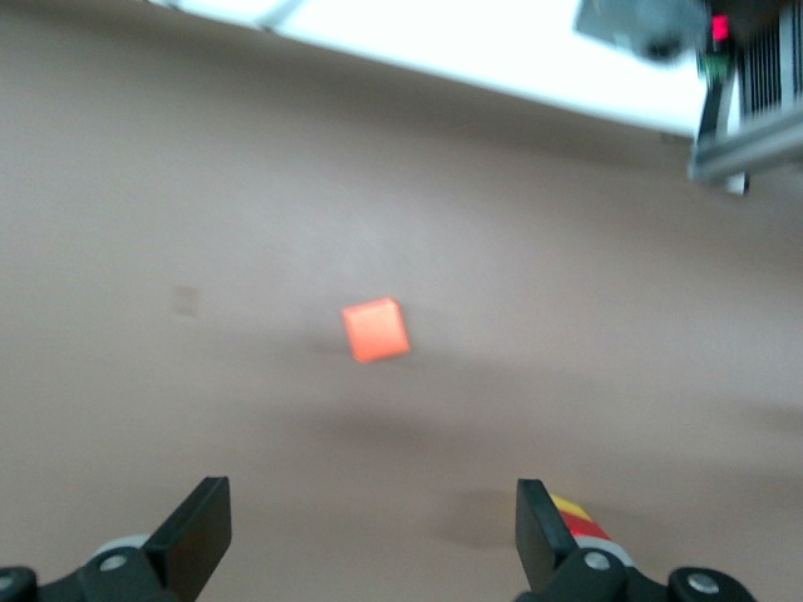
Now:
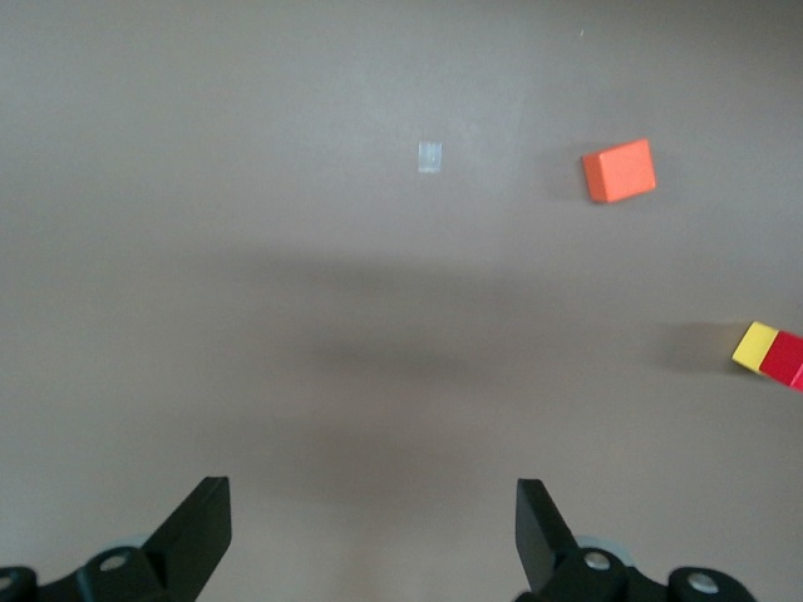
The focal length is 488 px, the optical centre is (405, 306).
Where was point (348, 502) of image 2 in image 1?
out of view
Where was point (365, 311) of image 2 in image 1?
[110, 467]
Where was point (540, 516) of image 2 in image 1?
on the gripper
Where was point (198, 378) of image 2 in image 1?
out of view
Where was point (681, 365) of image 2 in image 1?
[468, 541]
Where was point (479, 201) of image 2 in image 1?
[242, 352]
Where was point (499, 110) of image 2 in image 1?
[265, 263]
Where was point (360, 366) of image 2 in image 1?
[100, 532]
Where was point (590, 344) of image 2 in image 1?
[365, 513]
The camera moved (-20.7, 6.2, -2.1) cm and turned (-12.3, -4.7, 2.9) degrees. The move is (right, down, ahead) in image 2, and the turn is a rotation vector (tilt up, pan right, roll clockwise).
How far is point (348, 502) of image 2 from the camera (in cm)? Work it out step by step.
Match in image 1: out of view, so can't triangulate
Depth by eye ~ 62.2 cm
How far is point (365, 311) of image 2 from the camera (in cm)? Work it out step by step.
Match in image 1: (110, 467)
Lens distortion: small
Without the rotation = (110, 467) rotated by (12.3, 4.7, -2.9) degrees = (179, 365)
Shift in x = 179 - 365 = -186 px
Pixels from centre = 179 - 405 = -226 px
Depth = (focal length * move right - pixels from centre * move ahead) / shift = (488 * (-20.7) - (-226) * (-2.1)) / (-186) = (-10101.6 - 474.6) / (-186) = -10576.2 / (-186) = 56.9 cm
